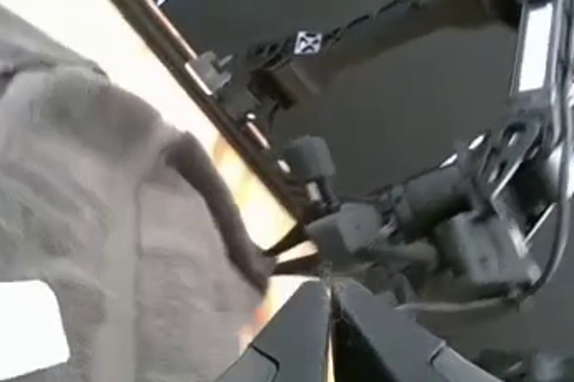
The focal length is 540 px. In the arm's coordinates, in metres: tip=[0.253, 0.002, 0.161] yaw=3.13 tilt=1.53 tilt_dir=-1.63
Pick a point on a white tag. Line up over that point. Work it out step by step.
White tag: pixel (10, 311)
Where the gripper would land: below the image
Offset right in the image: about -0.021 m
Offset up in the image: about 0.130 m
Image right, in the arm's axes = (cos(yaw), sin(yaw)) = (cos(3.13), sin(3.13)) = (-1.000, 0.012)
Image up, in the arm's axes = (-sin(yaw), cos(yaw)) = (-0.012, -1.000)
Move = offset right * image right + offset up * image up = -0.021 * (-1.000, 0.012) + 0.130 * (-0.012, -1.000) = (0.019, -0.130) m
New position = tip + move = (0.253, 0.002) + (0.019, -0.130) = (0.272, -0.128) m
Distance to move = sqrt(0.019^2 + (-0.130)^2) = 0.131 m
Already lined up (within 0.02 m)? 0.131 >= 0.02, so no
